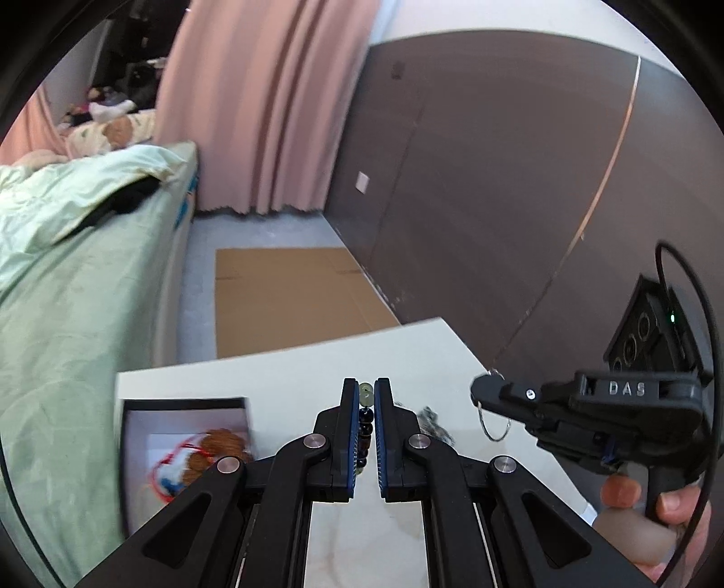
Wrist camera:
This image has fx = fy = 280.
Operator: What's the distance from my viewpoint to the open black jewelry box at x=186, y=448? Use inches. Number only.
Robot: 7.1
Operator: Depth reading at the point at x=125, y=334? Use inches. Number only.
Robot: 10.1
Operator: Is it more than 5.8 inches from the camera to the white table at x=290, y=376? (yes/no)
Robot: yes
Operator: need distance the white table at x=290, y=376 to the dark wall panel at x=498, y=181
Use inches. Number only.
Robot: 28.2
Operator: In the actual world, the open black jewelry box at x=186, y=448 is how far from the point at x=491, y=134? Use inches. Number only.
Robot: 36.5
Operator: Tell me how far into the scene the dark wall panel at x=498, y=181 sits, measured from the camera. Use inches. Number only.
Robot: 25.1
